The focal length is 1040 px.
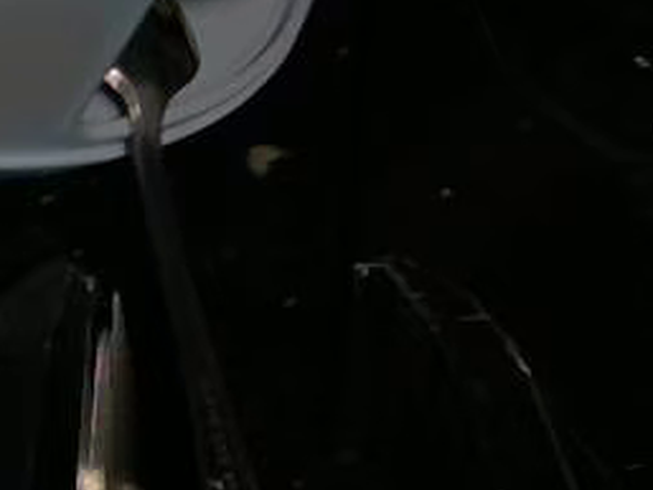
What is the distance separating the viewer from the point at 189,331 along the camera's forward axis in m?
0.125

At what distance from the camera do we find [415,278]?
0.366ft

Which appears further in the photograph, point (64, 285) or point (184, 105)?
point (184, 105)

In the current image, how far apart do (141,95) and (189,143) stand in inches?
0.82

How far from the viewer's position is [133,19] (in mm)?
168

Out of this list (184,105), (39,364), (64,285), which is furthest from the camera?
(184,105)

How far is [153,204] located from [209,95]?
25 millimetres

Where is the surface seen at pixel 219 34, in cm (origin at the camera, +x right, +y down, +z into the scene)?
(-1.7, -3.4, 16.2)

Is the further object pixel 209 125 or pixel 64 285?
pixel 209 125

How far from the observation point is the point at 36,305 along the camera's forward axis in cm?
9.8

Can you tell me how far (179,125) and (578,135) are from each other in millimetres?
119

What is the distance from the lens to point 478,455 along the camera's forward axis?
83mm

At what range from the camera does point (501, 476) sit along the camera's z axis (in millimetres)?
80

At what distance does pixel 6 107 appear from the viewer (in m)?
0.138

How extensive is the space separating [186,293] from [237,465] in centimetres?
3.1

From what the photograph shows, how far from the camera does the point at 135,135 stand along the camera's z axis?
140 mm

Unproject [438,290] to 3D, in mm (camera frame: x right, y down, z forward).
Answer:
(11, 4, 107)

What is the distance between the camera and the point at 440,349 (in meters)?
0.097

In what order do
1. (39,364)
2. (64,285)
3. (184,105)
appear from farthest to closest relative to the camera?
1. (184,105)
2. (64,285)
3. (39,364)

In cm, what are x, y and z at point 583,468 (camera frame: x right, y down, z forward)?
(1.9, 1.7, 8.5)

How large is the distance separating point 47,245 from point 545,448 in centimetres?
7.9

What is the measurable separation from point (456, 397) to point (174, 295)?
49mm
